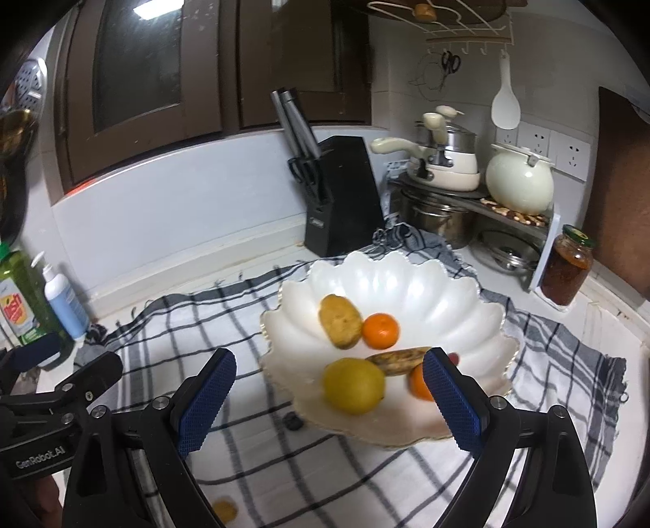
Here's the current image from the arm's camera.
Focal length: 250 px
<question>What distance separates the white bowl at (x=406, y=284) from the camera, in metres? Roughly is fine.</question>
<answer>0.36 m.</answer>
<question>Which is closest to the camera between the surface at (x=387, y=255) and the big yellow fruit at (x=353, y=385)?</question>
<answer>The big yellow fruit at (x=353, y=385).</answer>
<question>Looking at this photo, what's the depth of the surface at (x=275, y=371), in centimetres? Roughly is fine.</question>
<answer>22 cm.</answer>
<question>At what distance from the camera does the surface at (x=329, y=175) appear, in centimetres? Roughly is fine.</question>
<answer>40 cm.</answer>
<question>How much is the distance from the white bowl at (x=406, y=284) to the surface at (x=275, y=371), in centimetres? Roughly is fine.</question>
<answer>23 cm.</answer>
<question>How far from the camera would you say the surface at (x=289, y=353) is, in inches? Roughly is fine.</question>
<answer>10 in.</answer>
